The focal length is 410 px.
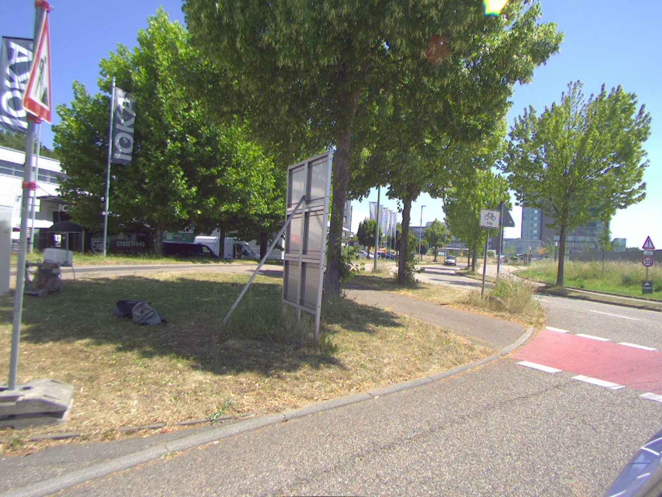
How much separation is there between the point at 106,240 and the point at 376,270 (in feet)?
39.4

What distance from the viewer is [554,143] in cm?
1988

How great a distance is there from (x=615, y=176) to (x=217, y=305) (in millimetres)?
20354

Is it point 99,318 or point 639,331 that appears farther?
point 639,331

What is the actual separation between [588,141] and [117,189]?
2012 centimetres

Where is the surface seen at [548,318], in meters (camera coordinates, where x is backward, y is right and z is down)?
(-9.28, 4.86, 1.50)

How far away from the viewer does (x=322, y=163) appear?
225 inches

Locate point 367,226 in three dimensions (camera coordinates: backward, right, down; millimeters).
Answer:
(-52073, 4572, -2678)

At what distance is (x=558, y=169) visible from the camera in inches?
723

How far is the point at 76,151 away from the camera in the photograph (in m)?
17.2

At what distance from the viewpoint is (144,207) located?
52.8ft

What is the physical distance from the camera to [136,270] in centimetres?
1225

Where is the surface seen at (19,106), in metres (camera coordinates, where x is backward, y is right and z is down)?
(-2.72, -2.10, -0.92)

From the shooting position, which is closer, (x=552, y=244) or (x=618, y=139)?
(x=618, y=139)

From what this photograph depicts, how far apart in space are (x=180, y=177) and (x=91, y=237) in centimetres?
618

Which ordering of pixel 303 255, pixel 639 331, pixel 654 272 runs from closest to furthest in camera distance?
pixel 303 255 < pixel 639 331 < pixel 654 272

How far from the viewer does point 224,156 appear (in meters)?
18.3

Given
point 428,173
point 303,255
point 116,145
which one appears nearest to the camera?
point 303,255

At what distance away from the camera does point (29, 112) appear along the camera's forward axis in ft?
10.2

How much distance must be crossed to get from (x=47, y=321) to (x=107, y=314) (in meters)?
0.77

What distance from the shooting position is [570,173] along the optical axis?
20.7 m

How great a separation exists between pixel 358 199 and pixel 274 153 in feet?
21.3

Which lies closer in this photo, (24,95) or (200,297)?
(24,95)
